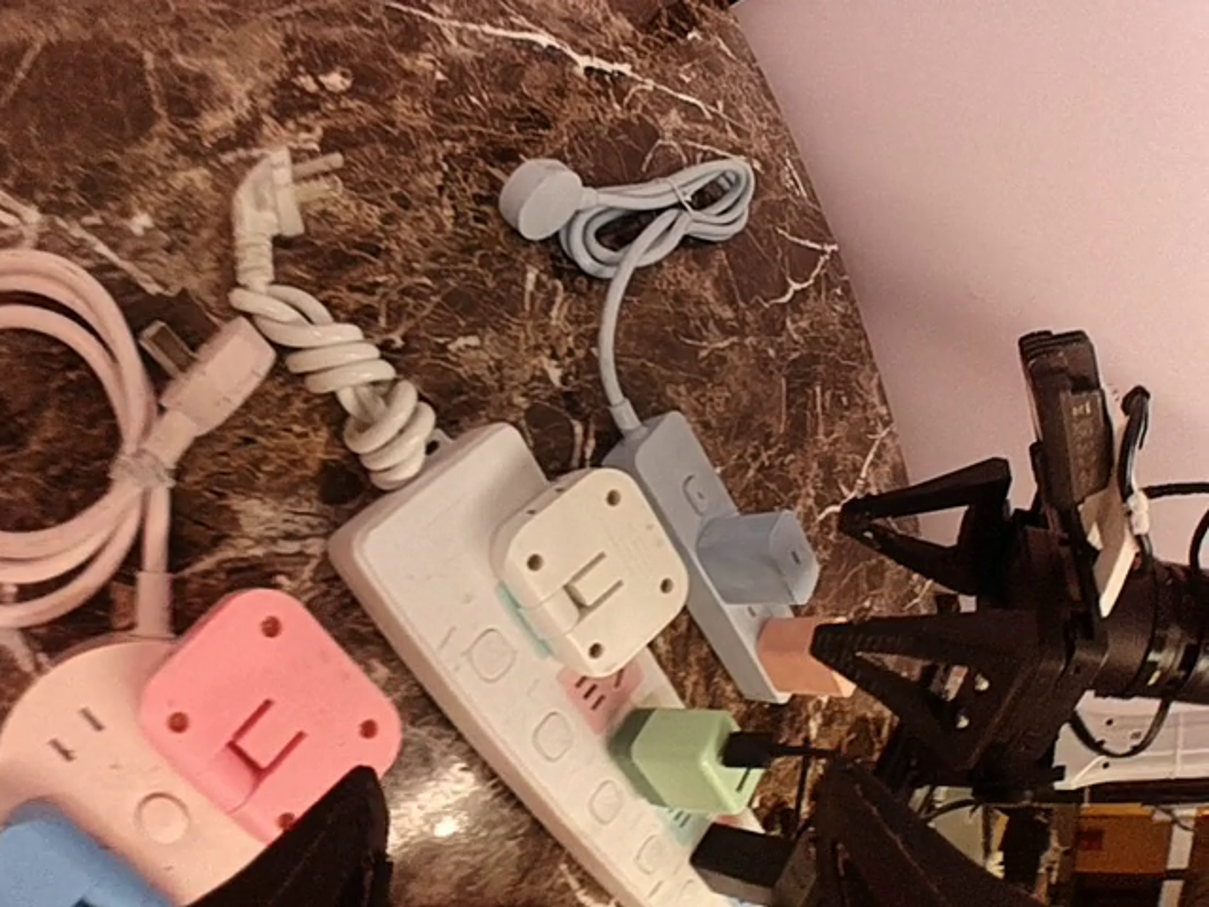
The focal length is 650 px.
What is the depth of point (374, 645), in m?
0.21
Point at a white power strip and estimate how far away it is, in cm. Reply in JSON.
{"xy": [412, 556], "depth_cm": 19.7}
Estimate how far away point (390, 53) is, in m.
0.25
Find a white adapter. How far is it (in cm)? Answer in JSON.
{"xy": [590, 565], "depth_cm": 21.9}
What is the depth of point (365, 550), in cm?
18.7
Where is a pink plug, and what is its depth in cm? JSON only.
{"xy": [257, 709], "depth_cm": 14.2}
